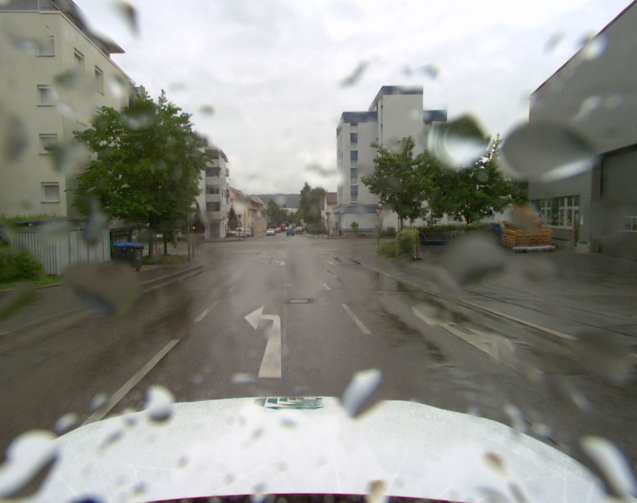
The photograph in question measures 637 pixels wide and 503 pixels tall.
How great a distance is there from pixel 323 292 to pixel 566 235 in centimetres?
2147

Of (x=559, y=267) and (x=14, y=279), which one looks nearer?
(x=14, y=279)

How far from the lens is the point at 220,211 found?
6638cm

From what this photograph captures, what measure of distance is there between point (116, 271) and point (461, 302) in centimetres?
1450

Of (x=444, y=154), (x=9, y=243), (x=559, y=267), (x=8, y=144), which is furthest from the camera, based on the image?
(x=444, y=154)

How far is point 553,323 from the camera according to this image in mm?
7671

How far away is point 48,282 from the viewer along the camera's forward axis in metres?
13.2

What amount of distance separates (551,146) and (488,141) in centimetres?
829

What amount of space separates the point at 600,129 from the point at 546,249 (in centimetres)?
668

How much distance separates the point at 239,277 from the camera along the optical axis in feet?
52.7

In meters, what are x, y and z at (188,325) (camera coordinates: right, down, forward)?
(-2.29, 1.27, 7.23)

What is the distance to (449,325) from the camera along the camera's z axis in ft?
25.0

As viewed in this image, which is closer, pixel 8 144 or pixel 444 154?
pixel 8 144

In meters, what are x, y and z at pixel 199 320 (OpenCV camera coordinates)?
(-2.25, 1.26, 7.76)

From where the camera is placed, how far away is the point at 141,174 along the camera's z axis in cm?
2209

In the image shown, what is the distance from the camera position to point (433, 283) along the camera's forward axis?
14073 millimetres

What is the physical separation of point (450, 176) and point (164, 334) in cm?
3432

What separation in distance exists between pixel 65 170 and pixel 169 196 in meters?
6.28

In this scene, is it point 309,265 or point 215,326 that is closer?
point 215,326

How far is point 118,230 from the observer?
31255 mm

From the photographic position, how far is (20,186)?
73.6 ft

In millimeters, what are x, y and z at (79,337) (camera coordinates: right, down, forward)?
(-3783, 1329, 6383)

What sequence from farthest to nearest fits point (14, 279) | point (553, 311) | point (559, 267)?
point (559, 267), point (14, 279), point (553, 311)
